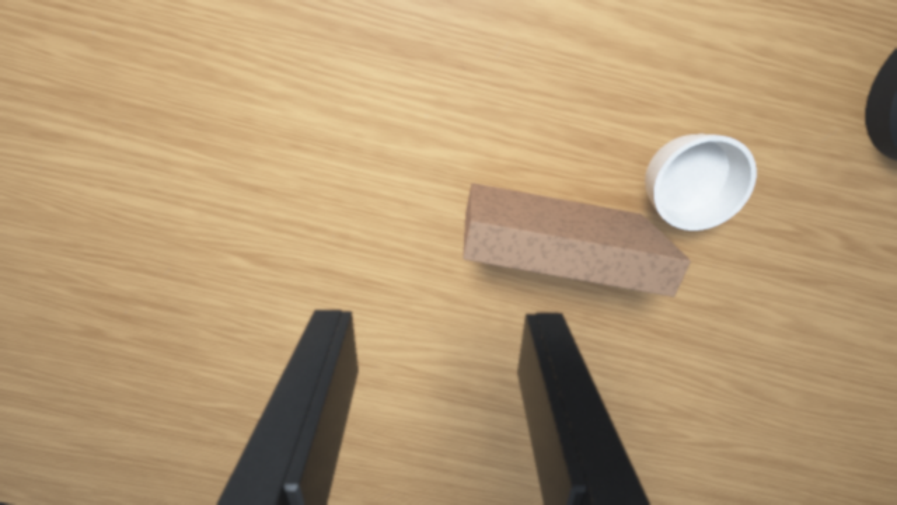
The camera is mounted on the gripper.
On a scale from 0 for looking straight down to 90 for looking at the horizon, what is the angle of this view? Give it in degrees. About 25°.
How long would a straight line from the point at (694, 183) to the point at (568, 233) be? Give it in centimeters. About 11.1 centimeters.
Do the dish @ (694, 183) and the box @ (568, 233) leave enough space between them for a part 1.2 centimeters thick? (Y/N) N.
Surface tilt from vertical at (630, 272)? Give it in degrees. About 90°.
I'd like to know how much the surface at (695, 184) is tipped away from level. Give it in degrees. About 0°.
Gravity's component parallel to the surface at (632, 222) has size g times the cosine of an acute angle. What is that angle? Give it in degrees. About 0°.
